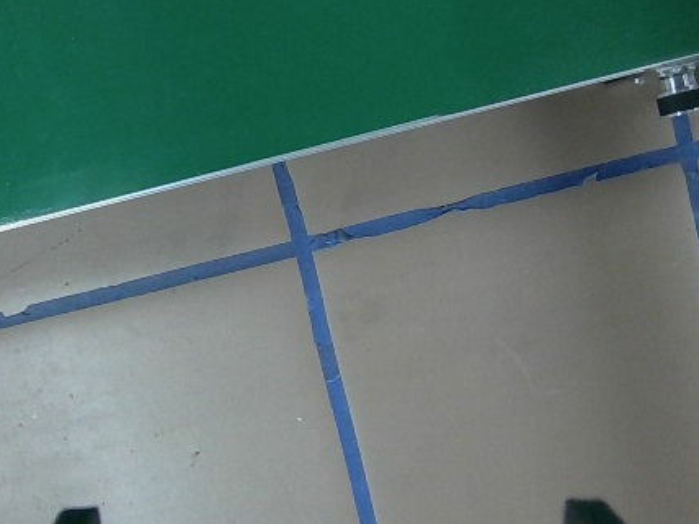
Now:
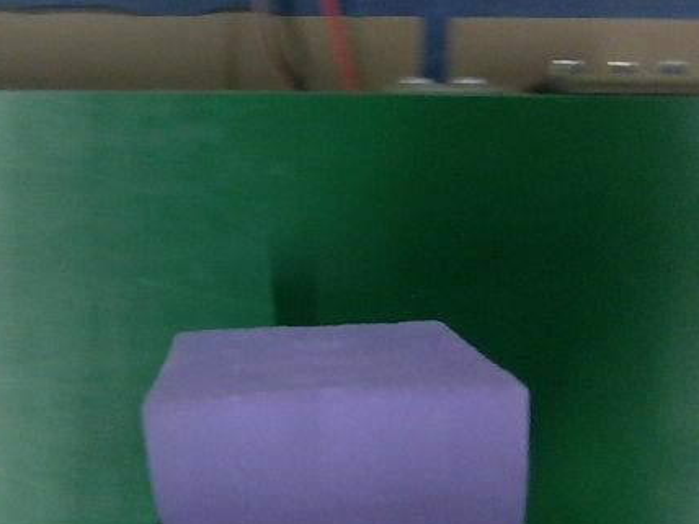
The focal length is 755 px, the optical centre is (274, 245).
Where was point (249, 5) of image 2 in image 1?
out of view
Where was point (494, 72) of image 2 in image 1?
out of view
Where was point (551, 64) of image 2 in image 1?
out of view
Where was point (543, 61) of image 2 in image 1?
out of view
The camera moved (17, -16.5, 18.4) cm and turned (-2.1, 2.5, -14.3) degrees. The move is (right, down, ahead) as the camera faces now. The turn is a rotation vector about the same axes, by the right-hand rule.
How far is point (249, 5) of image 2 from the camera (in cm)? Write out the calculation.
In image 1: out of view, so can't triangulate
Depth ≈ 25.8 cm
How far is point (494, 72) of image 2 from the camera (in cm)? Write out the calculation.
In image 1: out of view, so can't triangulate
Depth ≈ 26.0 cm
